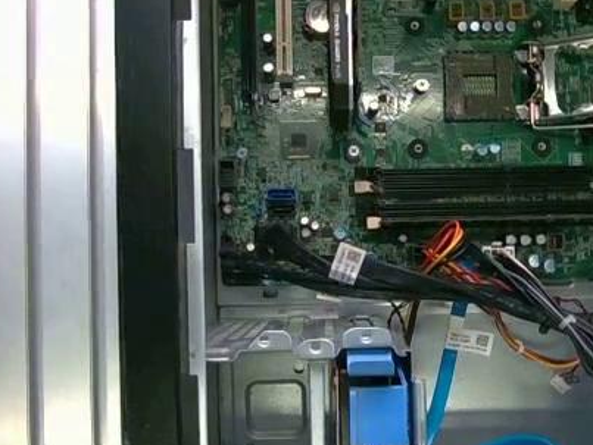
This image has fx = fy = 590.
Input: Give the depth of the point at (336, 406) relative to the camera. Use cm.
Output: 21.1 centimetres
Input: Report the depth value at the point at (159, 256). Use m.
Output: 0.193 metres
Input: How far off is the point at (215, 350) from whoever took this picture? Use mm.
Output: 218 millimetres
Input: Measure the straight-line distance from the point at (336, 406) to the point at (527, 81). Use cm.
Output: 24.2 centimetres
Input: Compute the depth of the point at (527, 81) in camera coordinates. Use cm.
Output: 35.0 centimetres
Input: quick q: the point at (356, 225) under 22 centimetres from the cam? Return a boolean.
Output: false
